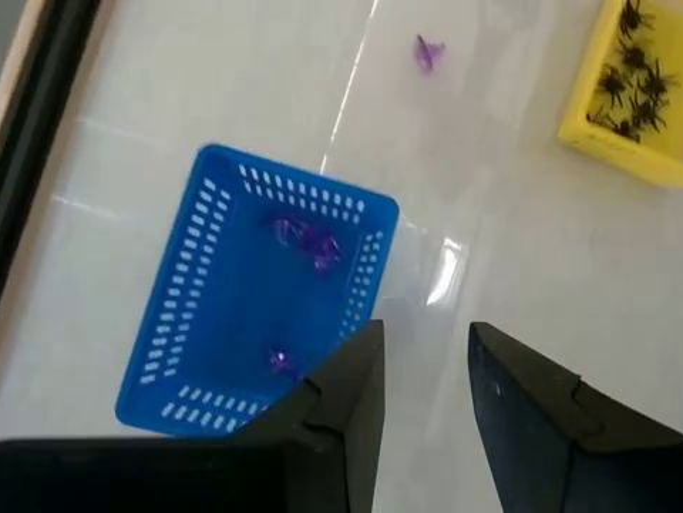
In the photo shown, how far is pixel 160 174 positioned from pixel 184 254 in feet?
0.25

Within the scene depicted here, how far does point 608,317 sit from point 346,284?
0.616 feet

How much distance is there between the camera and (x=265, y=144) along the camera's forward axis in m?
0.31

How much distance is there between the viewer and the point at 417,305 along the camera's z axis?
0.31m

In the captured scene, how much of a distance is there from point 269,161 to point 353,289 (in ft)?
0.31

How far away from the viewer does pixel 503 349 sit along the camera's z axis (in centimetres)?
8.6

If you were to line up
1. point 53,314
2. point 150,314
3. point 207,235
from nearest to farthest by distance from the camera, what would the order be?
point 150,314
point 207,235
point 53,314

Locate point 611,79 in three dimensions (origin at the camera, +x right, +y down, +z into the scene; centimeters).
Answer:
(19.6, -12.9, 31.6)

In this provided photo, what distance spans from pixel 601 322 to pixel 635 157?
4.54 inches

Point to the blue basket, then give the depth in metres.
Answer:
[198,308], 0.296 metres

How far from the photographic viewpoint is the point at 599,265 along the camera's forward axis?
0.31 m

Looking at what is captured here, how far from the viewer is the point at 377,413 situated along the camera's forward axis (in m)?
0.09

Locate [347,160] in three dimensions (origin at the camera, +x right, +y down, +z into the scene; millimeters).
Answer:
(5, -65, 314)

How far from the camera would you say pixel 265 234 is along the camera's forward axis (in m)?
0.31

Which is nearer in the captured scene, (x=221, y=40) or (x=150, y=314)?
(x=150, y=314)

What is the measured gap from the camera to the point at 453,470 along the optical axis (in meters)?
0.30

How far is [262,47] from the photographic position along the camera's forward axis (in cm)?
31.8
